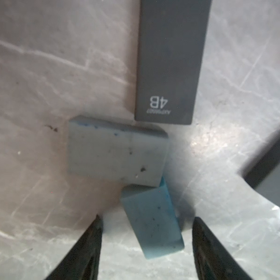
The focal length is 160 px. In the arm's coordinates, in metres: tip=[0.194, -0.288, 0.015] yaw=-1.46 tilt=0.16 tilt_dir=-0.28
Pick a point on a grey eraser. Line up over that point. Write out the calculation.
Grey eraser: pixel (116, 152)
Where the gripper would land: (148, 226)
Gap right in the image ≈ -0.015 m
Gap up in the image ≈ 0.050 m
Image right, in the arm's axes = (cos(yaw), sin(yaw)) = (cos(-1.46), sin(-1.46)) = (0.111, -0.994)
Image up, in the arm's axes = (-sin(yaw), cos(yaw)) = (0.994, 0.111)
Move = gap right · image right + gap up · image up = -0.015 · (0.111, -0.994) + 0.050 · (0.994, 0.111) = (0.048, 0.020) m
Target = tip + move = (0.194, -0.288) + (0.048, 0.020) = (0.242, -0.268) m
Length of the move = √(0.048² + 0.020²) = 0.052 m
Lined up to begin with (within 0.02 m)? 0.052 ≥ 0.02, so no
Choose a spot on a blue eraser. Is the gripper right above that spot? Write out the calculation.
Blue eraser: pixel (153, 225)
Where the gripper would land: (148, 226)
Gap right in the image ≈ 0.002 m
Gap up in the image ≈ 0.008 m
Image right, in the arm's axes = (cos(yaw), sin(yaw)) = (cos(-1.46), sin(-1.46)) = (0.111, -0.994)
Image up, in the arm's axes = (-sin(yaw), cos(yaw)) = (0.994, 0.111)
Move = gap right · image right + gap up · image up = 0.002 · (0.111, -0.994) + 0.008 · (0.994, 0.111) = (0.008, -0.001) m
Target = tip + move = (0.194, -0.288) + (0.008, -0.001) = (0.202, -0.289) m
Length of the move = √(0.008² + (-0.001)²) = 0.008 m
Lined up (within 0.02 m)? 0.008 < 0.02, so yes
